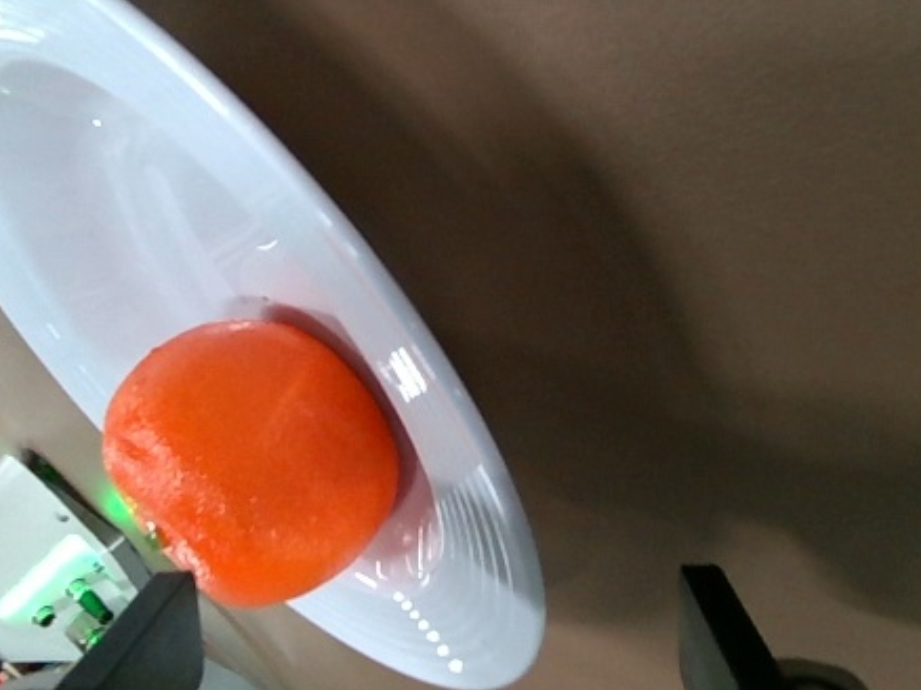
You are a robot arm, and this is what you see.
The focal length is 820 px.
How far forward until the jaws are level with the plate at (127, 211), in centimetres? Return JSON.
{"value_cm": 6.5}
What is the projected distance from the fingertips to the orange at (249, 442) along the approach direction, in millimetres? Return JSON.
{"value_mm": 15}
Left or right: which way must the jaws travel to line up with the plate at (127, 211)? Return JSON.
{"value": "left"}
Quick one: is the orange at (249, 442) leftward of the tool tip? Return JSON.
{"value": true}
